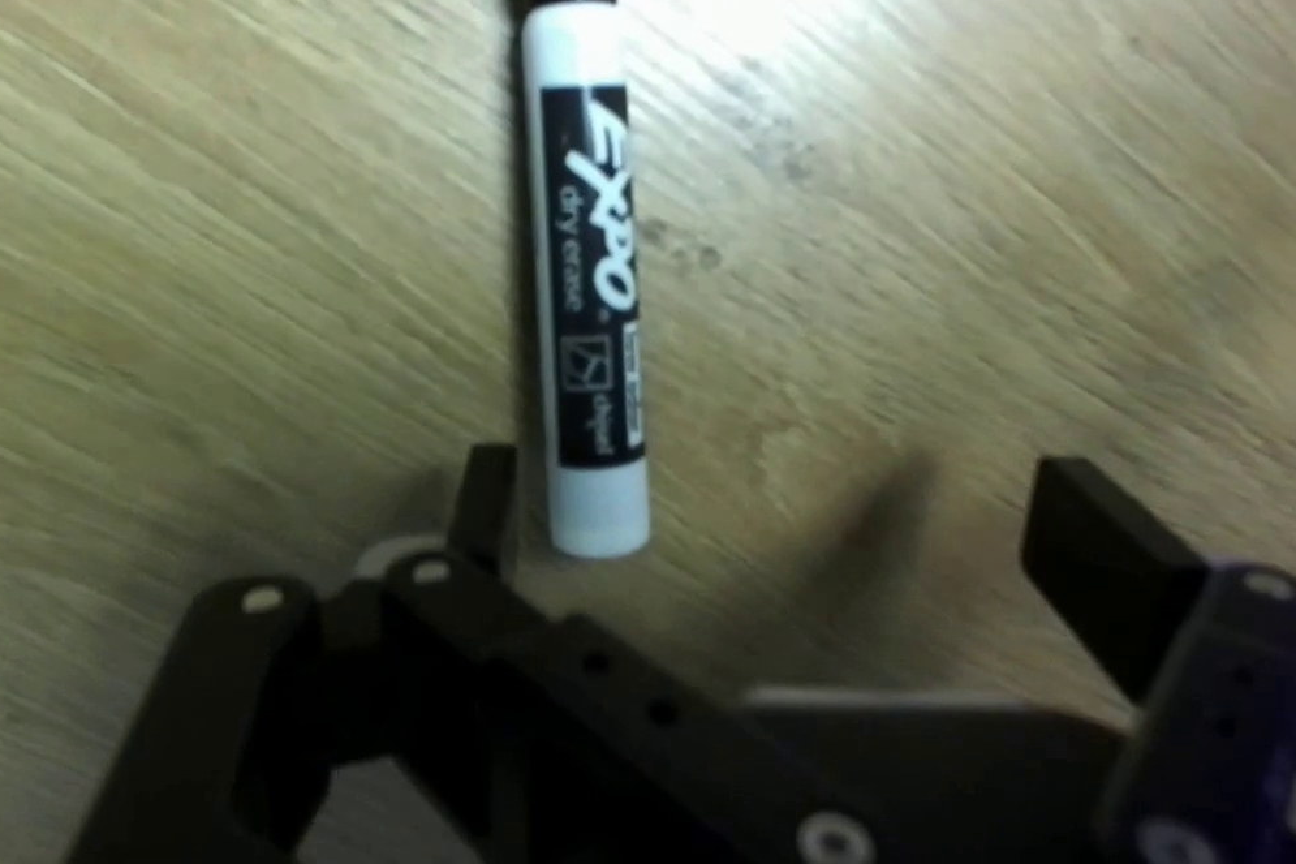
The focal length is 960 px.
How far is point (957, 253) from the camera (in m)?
0.190
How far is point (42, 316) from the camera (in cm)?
16.7
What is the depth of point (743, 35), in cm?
17.5
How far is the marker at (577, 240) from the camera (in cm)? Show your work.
True size ≈ 1.7 cm
Endpoints: (535, 243), (634, 237)
Size in the image = sqrt((634 - 535)^2 + (243 - 237)^2) = 99 px
Depth = focal length * true size / size in the image = 960 * 1.7 / 99 = 16.5 cm
